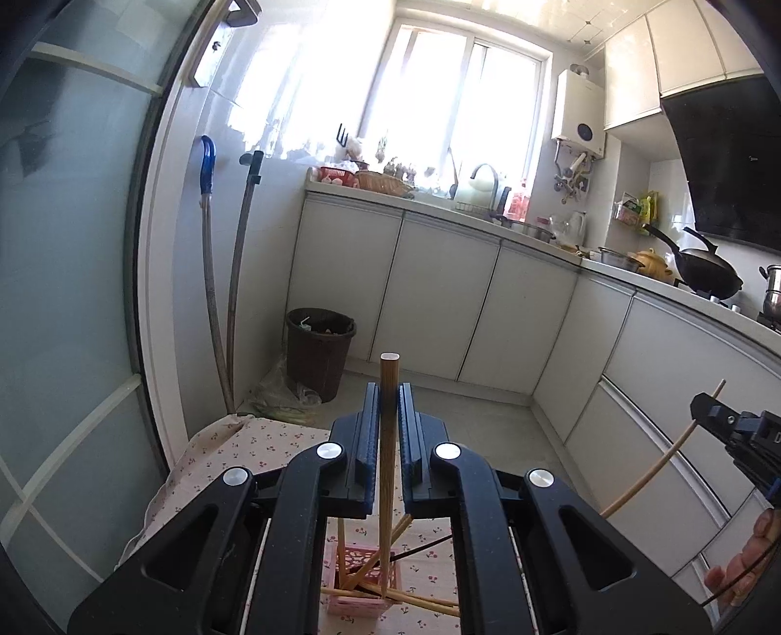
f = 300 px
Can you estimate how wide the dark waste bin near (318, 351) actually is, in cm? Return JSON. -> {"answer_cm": 21.4}
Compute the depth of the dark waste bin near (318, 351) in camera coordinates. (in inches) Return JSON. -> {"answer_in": 38.7}
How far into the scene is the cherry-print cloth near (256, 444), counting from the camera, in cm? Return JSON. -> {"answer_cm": 49.5}
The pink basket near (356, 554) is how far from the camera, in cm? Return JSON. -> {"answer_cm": 26.9}
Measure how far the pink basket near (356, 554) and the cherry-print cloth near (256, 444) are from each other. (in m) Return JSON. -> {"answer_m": 0.313}
